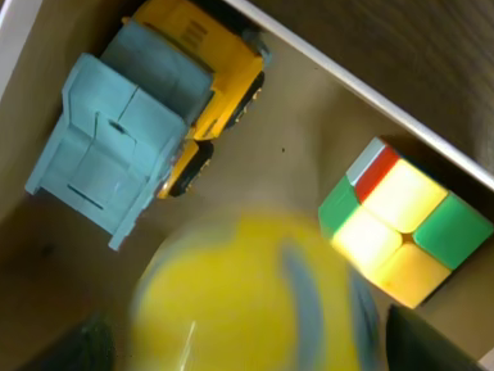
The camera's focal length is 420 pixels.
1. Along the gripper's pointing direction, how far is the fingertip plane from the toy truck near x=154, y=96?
roughly 8 centimetres
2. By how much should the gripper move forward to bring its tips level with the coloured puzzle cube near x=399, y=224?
roughly 8 centimetres
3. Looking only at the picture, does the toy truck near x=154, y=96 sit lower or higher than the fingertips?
higher
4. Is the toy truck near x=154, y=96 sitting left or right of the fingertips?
left
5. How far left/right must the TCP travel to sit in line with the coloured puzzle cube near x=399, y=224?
7 centimetres right
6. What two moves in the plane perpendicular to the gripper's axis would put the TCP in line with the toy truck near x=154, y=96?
3 centimetres left; 4 centimetres up
